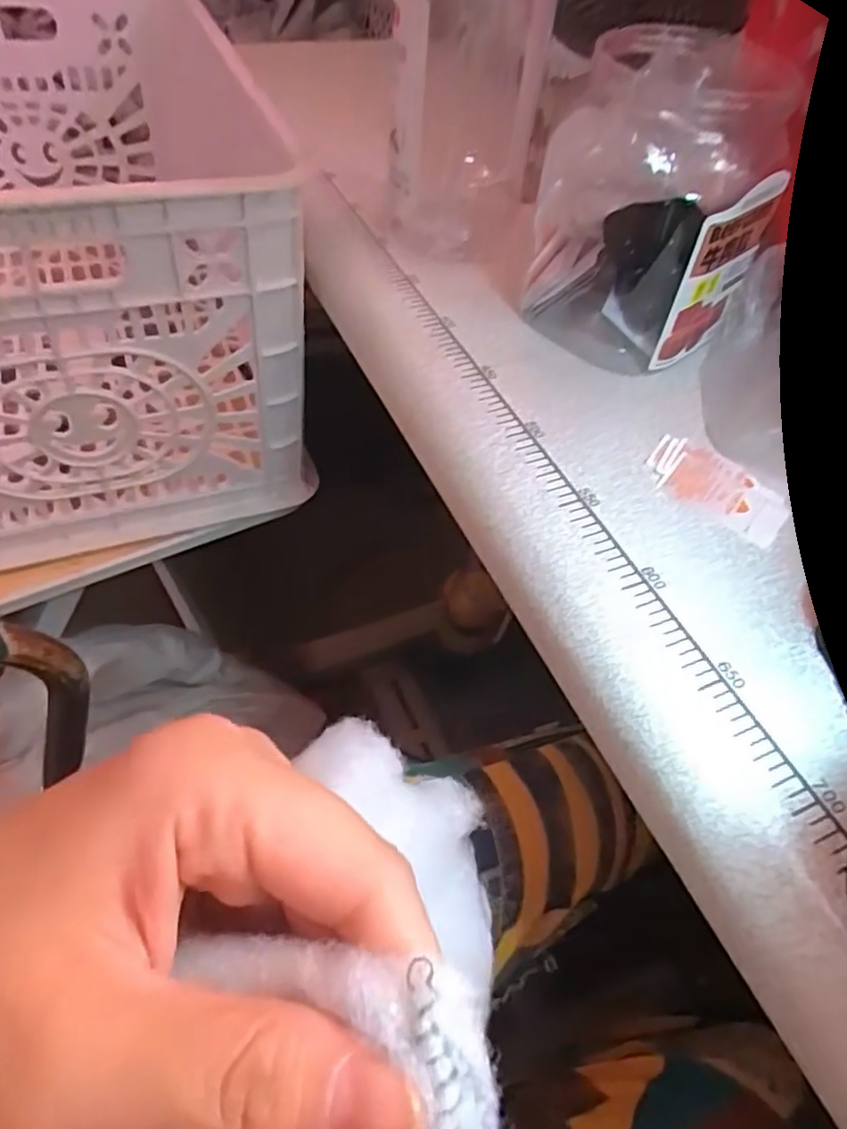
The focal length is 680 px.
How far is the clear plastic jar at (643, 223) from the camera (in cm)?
35.9
